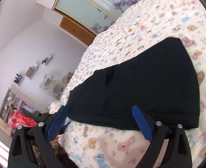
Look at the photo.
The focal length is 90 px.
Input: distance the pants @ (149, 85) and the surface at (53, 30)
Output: 3.73 meters
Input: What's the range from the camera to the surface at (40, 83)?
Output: 1.91 meters
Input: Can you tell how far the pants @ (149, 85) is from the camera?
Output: 0.18 meters
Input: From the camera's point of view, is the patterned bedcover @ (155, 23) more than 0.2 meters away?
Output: yes
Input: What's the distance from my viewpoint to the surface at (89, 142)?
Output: 0.21 meters
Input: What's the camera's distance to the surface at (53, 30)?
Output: 2.50 meters
